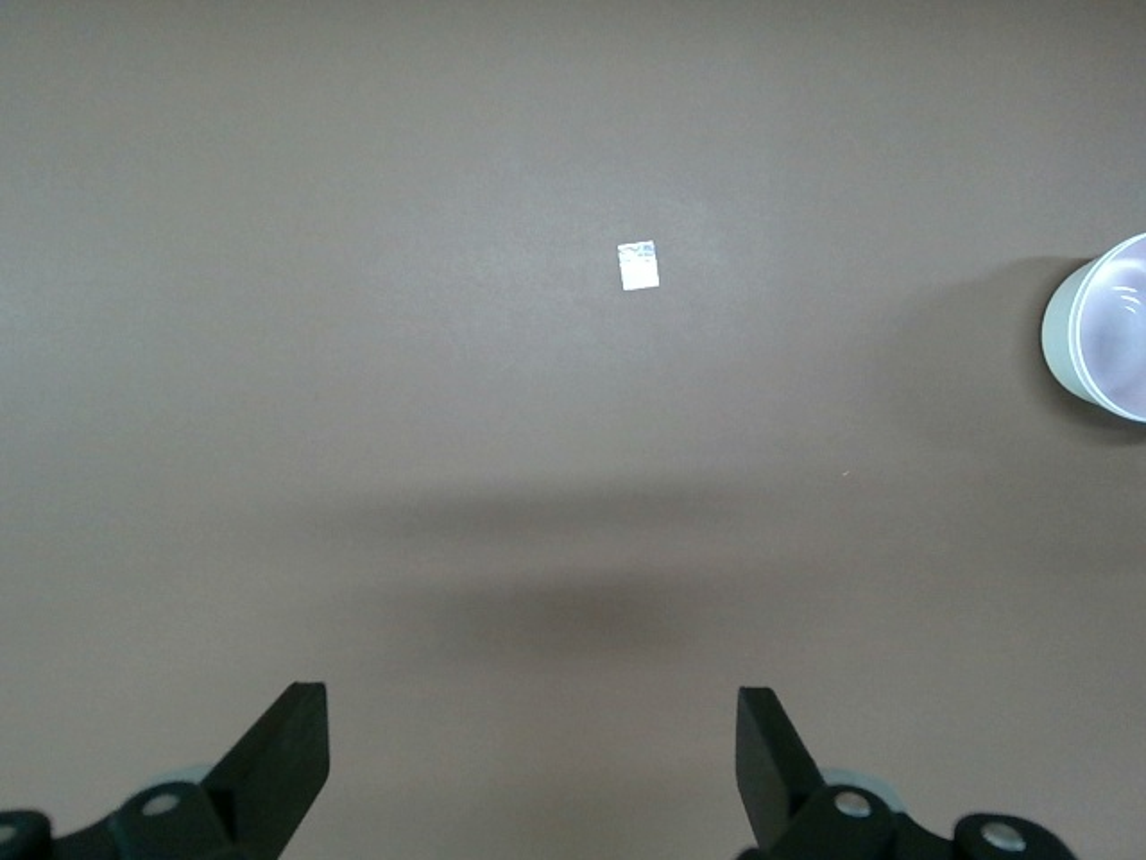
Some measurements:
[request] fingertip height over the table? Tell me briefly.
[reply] The tool tip's height over the table is 317 millimeters.
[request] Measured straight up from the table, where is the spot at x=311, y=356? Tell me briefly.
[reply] The spot at x=311, y=356 is 0 millimeters above the table.
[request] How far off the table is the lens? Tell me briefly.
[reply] The lens's height over the table is 474 millimeters.
